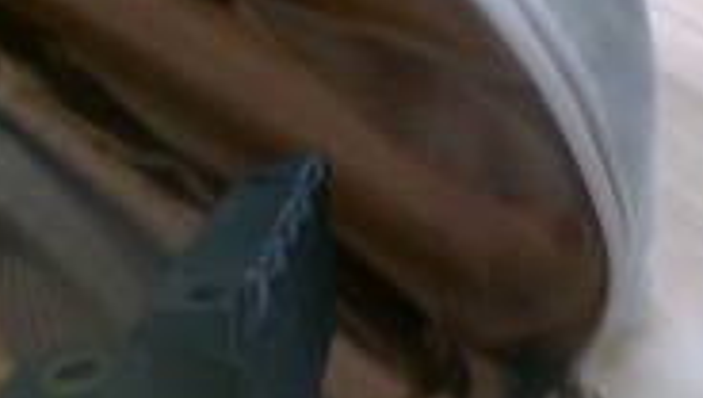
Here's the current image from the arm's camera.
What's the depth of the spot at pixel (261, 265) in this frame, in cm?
7.7 cm
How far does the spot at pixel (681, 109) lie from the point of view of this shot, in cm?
18.9 cm
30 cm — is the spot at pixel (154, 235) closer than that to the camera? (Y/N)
Y
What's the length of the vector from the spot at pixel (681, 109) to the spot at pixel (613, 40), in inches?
4.4 in
